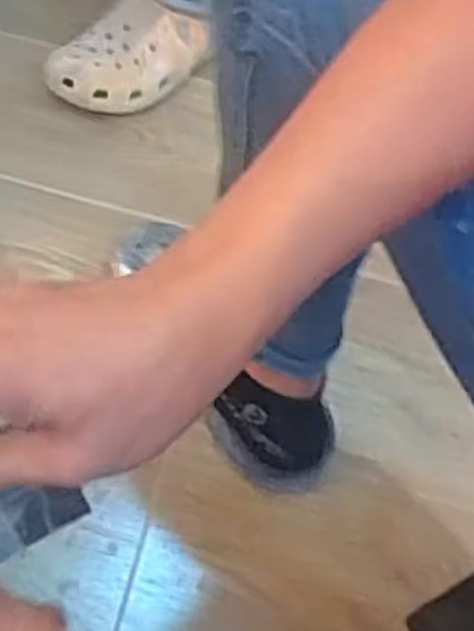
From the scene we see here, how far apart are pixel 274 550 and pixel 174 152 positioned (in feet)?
1.362

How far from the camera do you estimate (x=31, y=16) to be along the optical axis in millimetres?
1005

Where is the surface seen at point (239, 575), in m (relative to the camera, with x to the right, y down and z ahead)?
(-0.002, 0.204, 0.720)

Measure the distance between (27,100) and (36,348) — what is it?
706mm

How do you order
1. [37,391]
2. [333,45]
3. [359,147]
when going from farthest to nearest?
[333,45] > [359,147] > [37,391]

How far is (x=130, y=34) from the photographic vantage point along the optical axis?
0.910 metres

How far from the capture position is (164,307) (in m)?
0.304

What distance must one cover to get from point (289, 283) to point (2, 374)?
106 mm

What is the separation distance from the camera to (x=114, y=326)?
0.976 ft

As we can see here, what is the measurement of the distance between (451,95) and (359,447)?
50.3 cm

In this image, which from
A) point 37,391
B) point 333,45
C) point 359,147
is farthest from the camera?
point 333,45

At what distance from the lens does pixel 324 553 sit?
0.741 meters

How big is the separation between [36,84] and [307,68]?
23.87 inches

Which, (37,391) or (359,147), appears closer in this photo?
(37,391)

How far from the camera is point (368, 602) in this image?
726mm

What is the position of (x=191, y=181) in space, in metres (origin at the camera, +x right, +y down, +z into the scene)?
(-0.048, -0.140, 0.896)

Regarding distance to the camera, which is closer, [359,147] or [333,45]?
[359,147]

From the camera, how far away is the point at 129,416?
29.7cm

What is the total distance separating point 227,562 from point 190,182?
0.378 metres

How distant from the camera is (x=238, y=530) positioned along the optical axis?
738 millimetres

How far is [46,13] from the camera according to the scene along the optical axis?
3.318ft

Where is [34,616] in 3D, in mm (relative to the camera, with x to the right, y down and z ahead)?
(-70, 102, 299)

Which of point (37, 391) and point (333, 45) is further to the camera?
point (333, 45)
